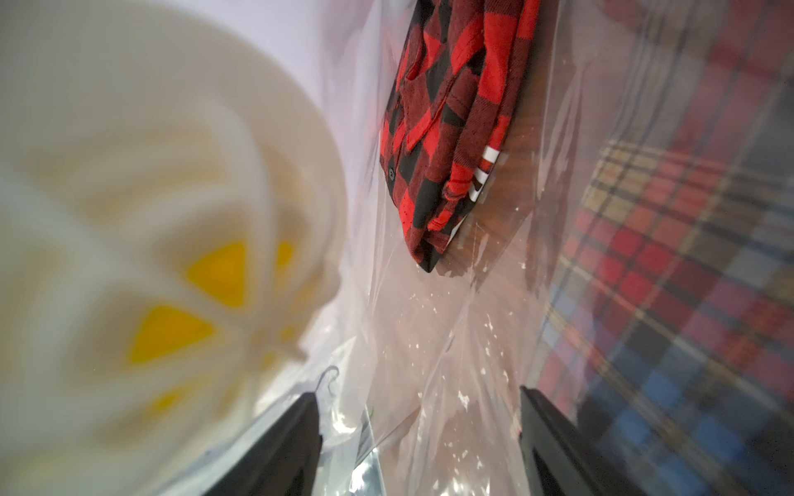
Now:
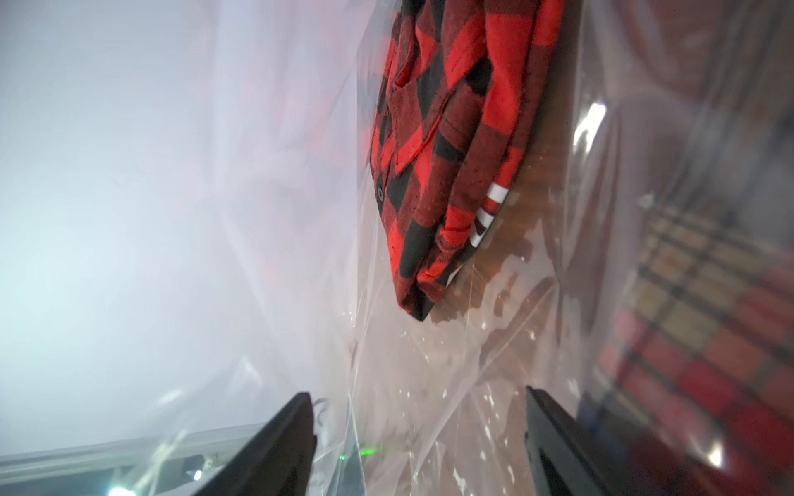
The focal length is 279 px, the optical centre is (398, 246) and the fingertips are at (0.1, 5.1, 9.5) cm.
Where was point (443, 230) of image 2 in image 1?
[449, 182]
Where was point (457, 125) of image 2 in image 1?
[460, 98]
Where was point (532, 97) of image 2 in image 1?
[516, 76]
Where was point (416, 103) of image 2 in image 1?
[425, 91]
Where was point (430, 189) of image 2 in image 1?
[439, 150]
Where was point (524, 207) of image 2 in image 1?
[512, 168]
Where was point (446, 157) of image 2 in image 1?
[452, 124]
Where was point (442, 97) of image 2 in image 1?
[448, 81]
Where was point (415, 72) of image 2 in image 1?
[423, 68]
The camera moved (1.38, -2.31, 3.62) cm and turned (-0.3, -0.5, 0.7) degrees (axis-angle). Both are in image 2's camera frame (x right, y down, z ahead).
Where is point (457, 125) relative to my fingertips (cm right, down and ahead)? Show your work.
Match in image 1: (460, 98)
Lens distortion: small, but non-square pixels can throw off triangulation
Depth by eye: about 12.8 cm
Right of the camera: about 2.7 cm
Down from the camera: about -5.2 cm
Offset = (right, down, depth) - fingertips = (2.7, -5.2, 12.8) - (0.1, 5.1, 9.5) = (2.6, -10.3, 3.3) cm
Between the fingers? no
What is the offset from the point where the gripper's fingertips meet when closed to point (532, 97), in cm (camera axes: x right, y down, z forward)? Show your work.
Match in image 1: (516, 76)
Lens distortion: small, but non-square pixels can throw off triangulation
Depth by eye: about 11.3 cm
Right of the camera: about 5.4 cm
Down from the camera: about -5.6 cm
Offset = (right, down, depth) - fingertips = (5.4, -5.6, 11.3) - (0.1, 5.1, 9.5) = (5.3, -10.7, 1.8) cm
Between the fingers? no
